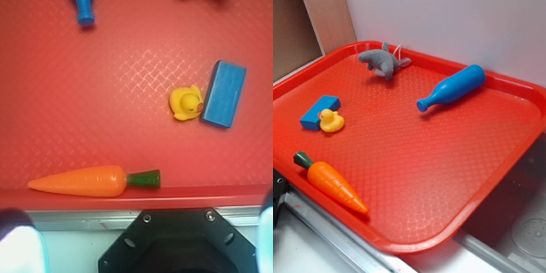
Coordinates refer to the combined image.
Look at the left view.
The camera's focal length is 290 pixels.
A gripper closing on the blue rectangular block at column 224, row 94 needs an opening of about 3.1 cm.
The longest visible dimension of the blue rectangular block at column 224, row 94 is 6.3 cm.
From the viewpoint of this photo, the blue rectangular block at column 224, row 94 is 28.5 cm away.
